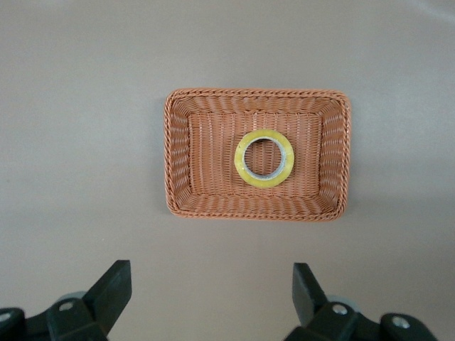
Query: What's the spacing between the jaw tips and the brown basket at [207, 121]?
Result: 442 mm.
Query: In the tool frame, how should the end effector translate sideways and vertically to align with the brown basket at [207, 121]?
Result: Left by 35 mm, then up by 134 mm.
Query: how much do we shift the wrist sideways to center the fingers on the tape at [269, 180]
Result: Right by 87 mm.
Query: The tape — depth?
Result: 540 mm.
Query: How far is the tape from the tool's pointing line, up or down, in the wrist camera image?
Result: Up by 15 mm.
